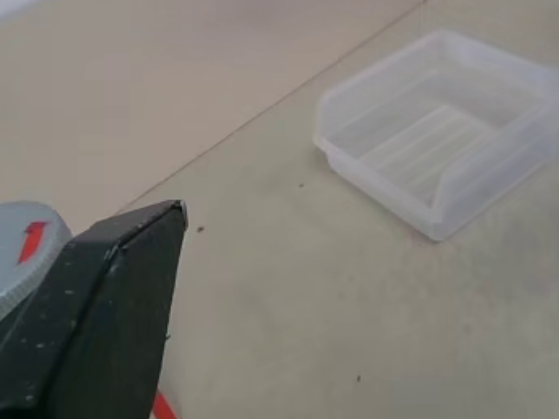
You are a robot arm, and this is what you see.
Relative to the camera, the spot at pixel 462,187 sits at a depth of 29.7 centimetres.
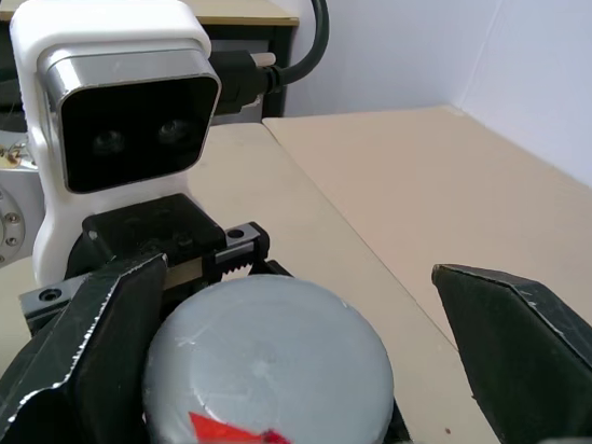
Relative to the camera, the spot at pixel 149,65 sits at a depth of 10.3 centimetres.
